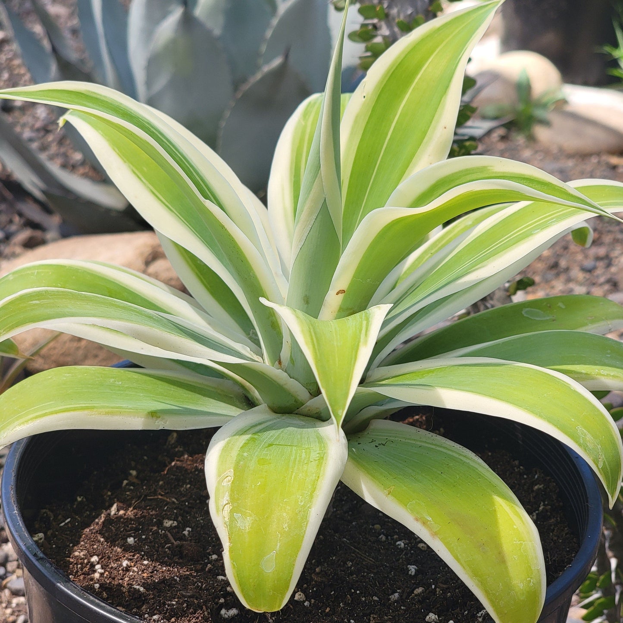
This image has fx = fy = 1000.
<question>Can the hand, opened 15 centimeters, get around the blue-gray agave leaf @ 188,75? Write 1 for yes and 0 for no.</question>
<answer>1</answer>
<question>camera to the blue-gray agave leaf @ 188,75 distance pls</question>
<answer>About 96.6 centimeters.</answer>
